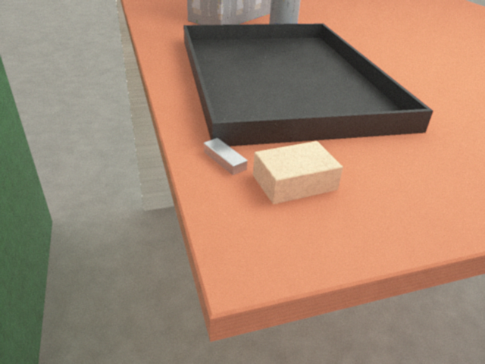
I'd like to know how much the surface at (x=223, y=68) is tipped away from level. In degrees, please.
Around 0°.
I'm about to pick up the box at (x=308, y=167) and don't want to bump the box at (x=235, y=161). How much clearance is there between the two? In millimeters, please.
Around 10 millimeters.
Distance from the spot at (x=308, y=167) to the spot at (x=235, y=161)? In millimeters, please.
Around 72 millimeters.
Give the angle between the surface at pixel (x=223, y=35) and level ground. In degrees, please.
Around 88°.
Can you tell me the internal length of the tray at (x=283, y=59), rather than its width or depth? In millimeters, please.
Around 343 millimeters.
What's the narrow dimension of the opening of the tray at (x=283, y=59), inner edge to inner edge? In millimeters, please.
Around 244 millimeters.
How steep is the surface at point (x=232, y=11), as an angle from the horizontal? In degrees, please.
Around 90°.
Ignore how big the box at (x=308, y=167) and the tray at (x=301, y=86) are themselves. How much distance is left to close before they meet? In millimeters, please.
Around 44 millimeters.
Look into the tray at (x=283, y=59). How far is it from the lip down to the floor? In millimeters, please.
Around 24 millimeters.
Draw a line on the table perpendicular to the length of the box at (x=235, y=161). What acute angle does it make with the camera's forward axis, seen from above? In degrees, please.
Around 52°.
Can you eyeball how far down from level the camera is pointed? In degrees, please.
Around 36°.
